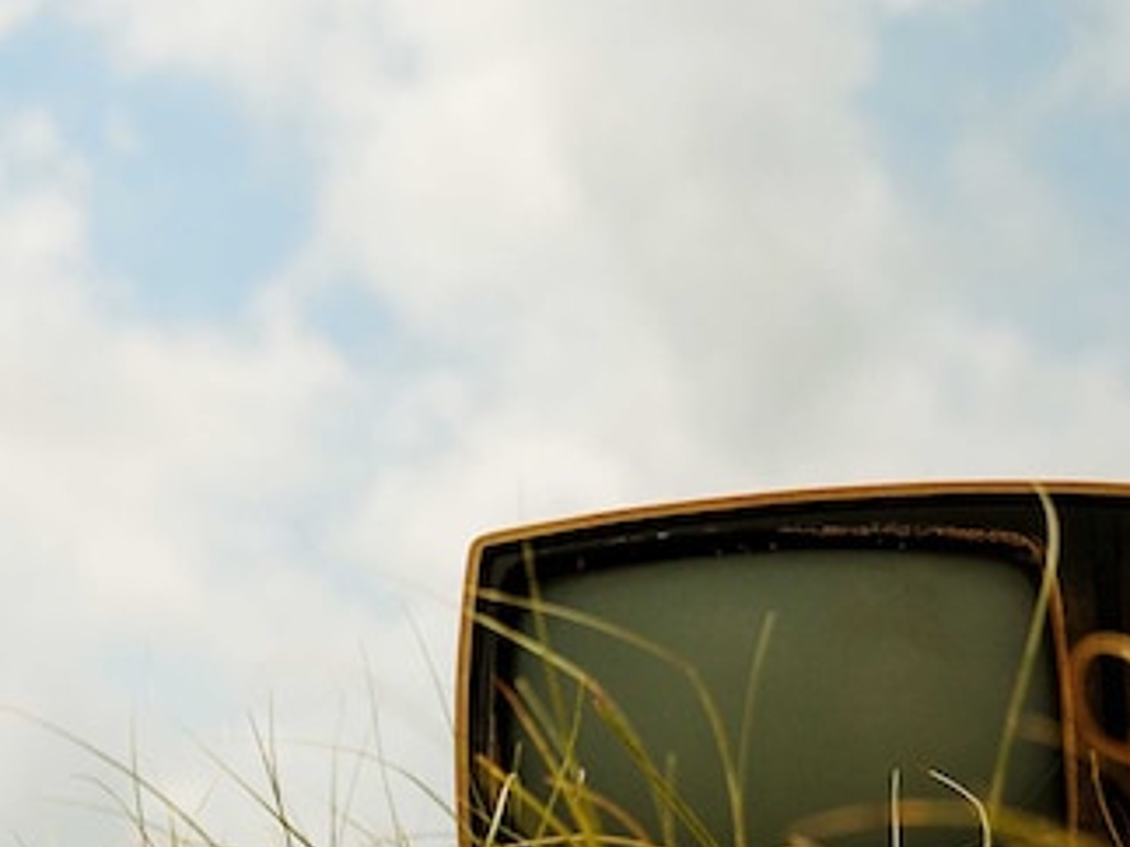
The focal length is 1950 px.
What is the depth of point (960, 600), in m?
1.155
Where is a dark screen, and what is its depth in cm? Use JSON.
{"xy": [788, 708], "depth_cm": 116.5}
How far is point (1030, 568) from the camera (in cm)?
115.5
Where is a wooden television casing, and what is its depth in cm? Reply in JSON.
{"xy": [1114, 670], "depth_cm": 113.5}
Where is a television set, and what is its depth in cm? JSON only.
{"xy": [890, 701], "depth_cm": 115.1}
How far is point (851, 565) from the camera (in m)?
1.167
